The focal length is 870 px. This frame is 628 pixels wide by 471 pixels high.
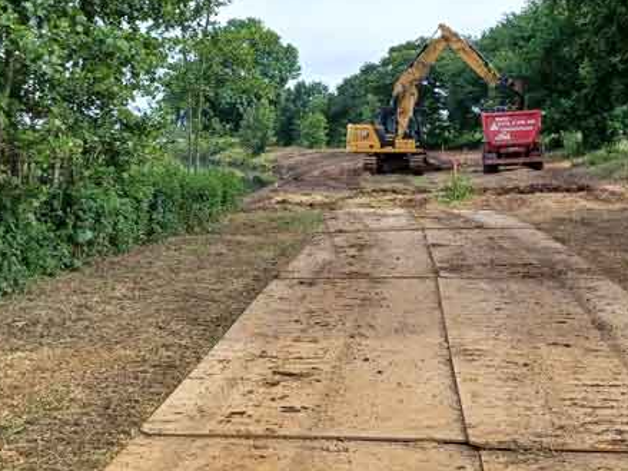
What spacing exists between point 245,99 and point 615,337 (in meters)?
16.1

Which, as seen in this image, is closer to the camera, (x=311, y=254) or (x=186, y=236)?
(x=311, y=254)

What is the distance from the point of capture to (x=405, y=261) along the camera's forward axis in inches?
408

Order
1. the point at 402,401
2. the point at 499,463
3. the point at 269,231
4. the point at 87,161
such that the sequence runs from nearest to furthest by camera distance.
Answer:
the point at 499,463, the point at 402,401, the point at 87,161, the point at 269,231

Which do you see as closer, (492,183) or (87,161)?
(87,161)

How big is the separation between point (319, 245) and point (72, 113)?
4.03 m

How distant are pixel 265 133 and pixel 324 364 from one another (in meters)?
55.6

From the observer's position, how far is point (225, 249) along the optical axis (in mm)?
12470

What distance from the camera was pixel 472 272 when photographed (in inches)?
369

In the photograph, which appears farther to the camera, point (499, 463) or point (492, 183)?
point (492, 183)

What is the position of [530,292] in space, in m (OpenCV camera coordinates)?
(2.06, 0.54, 8.21)

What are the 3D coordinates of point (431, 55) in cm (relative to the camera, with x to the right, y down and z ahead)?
(349, -535, 2528)

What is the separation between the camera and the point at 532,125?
79.0 feet

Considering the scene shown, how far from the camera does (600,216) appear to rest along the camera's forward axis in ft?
47.6

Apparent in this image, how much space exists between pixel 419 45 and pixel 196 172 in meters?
59.7

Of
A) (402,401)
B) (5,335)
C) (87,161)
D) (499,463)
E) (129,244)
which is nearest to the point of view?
(499,463)

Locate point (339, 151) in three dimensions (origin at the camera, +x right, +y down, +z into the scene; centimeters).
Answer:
(159, -506, 5190)

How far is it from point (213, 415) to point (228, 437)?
372 millimetres

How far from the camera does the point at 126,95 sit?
9912 millimetres

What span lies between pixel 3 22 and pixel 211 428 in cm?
484

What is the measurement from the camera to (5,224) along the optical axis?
30.5 ft

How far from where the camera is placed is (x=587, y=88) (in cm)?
3154

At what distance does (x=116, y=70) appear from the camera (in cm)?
955
